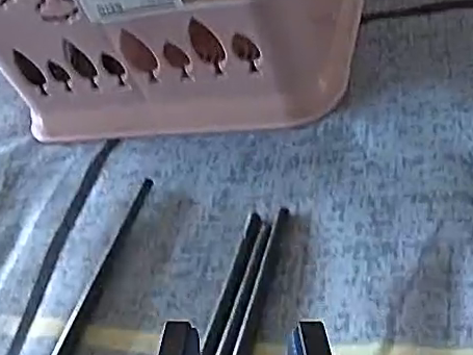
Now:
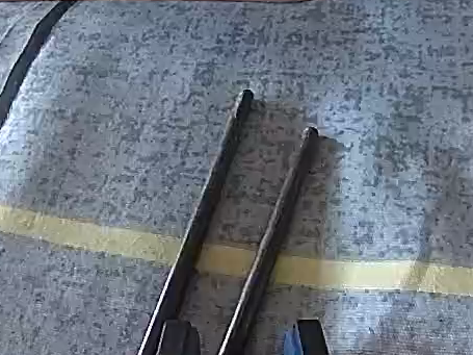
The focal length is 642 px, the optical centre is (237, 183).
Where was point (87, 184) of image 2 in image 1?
[131, 300]
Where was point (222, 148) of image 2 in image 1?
[235, 262]
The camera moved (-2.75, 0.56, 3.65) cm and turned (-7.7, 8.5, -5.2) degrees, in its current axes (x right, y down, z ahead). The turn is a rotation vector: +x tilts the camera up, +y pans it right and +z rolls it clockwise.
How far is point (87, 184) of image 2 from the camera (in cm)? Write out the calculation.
Same point in image 1: (131, 300)
Lens distortion: small
With the camera's turn undone = (131, 300) rotated by (7.7, -8.5, 5.2) degrees = (26, 200)
Parallax in x = 26 − 87 = -61 px
Pixels from centre = 26 − 237 = -211 px
Depth = (focal length × move right − pixels from centre × move ahead) / parallax = (642 × (-2.75) − (-211) × 3.65) / (-61) = (-1765.5 − (-770.15)) / (-61) = -995.35 / (-61) = 16.3 cm
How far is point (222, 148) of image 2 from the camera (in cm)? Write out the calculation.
Same point in image 1: (235, 262)
Lens distortion: small
With the camera's turn undone = (235, 262) rotated by (7.7, -8.5, 5.2) degrees = (136, 171)
Parallax in x = 136 − 222 = -86 px
Pixels from centre = 136 − 237 = -101 px
Depth = (focal length × move right − pixels from centre × move ahead) / parallax = (642 × (-2.75) − (-101) × 3.65) / (-86) = (-1765.5 − (-368.65)) / (-86) = -1396.85 / (-86) = 16.2 cm
